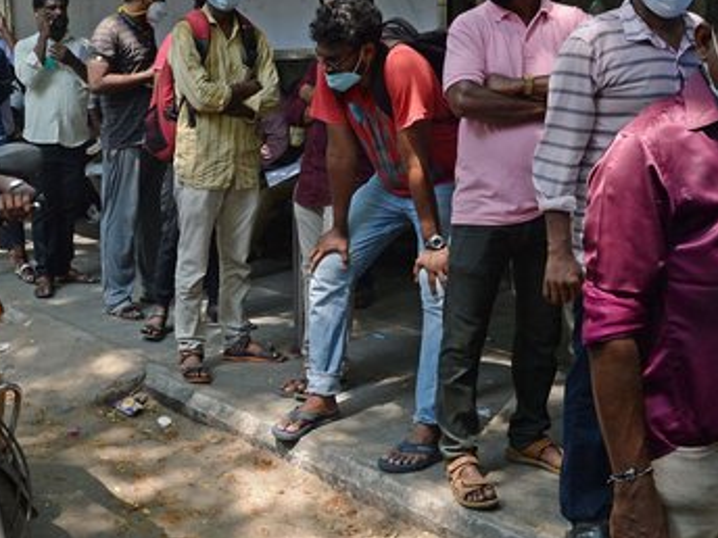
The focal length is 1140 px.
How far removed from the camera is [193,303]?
5.67 meters

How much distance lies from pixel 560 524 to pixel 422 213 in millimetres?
1230

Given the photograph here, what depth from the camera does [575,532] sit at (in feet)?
12.1

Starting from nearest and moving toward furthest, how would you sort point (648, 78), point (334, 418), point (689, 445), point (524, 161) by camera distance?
point (689, 445) < point (648, 78) < point (524, 161) < point (334, 418)

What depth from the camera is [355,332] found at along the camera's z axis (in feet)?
20.9

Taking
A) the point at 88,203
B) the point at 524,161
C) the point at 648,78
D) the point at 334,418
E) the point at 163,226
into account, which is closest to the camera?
the point at 648,78

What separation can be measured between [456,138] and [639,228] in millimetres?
2443

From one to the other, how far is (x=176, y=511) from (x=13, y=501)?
39.5 inches

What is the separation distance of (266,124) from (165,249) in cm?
104

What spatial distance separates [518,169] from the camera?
13.3 ft

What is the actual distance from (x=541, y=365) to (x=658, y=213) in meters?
2.16

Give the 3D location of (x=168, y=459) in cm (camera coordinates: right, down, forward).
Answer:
(-85, 85, 500)

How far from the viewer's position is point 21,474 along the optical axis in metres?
3.73

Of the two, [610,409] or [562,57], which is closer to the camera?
[610,409]

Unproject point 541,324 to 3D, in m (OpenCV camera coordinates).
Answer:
(0.67, 0.21, 4.29)

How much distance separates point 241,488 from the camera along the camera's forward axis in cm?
465

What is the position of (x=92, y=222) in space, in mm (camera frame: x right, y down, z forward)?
(-2249, -401, 9458)

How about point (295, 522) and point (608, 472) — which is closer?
point (608, 472)

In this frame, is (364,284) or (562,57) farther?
(364,284)

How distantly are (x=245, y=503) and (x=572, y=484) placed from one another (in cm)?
142

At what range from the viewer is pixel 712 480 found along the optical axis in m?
2.28

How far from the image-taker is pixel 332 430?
16.1 feet

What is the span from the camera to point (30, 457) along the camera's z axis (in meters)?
5.02
